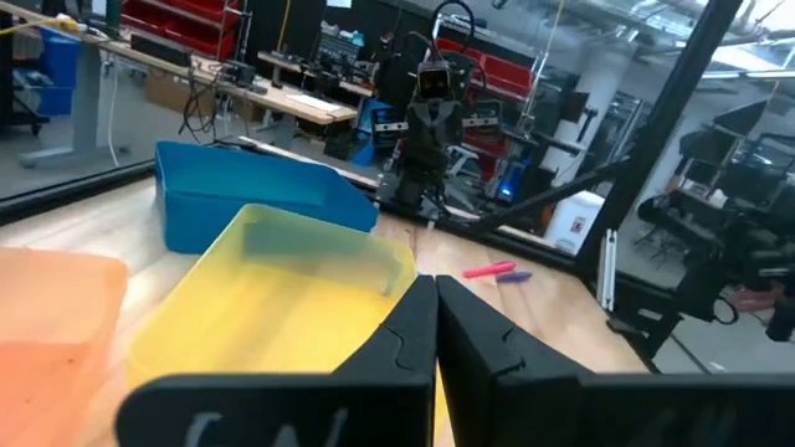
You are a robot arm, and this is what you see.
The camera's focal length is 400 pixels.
Q: Robot gripper question: is the yellow bin located at x=296, y=283 within 20 centimeters of the fingertips in a straight line?
a) No
b) Yes
A: a
Q: are the fingers sitting to the left of the orange bin located at x=62, y=287?
a) No
b) Yes
A: a
Q: With respect to the camera, is the yellow bin located at x=296, y=283 moved farther or closer when it's brought to the orange bin located at x=62, y=287?
a) closer
b) farther
A: a
